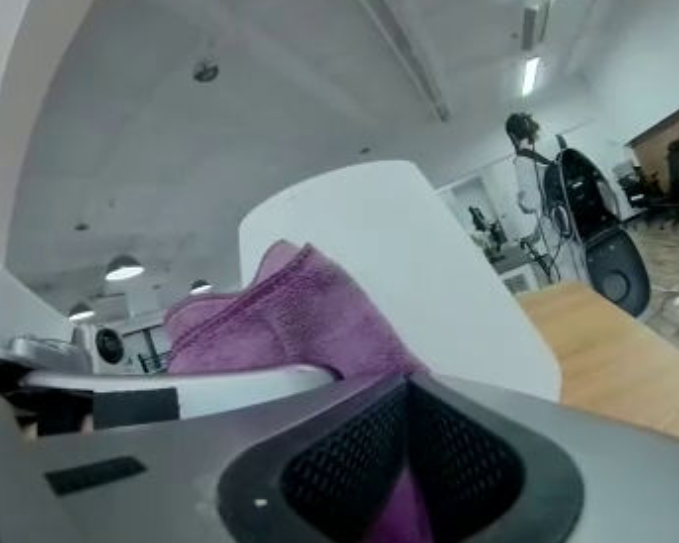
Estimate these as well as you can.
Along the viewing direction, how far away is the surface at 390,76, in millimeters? 3788 mm.
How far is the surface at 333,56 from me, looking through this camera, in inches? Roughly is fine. 123 in.
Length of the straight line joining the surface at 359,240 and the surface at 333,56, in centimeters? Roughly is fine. 395 cm.
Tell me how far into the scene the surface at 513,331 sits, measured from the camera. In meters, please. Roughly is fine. 0.15 m.
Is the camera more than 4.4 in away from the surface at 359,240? Yes.
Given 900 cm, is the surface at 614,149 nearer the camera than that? Yes.
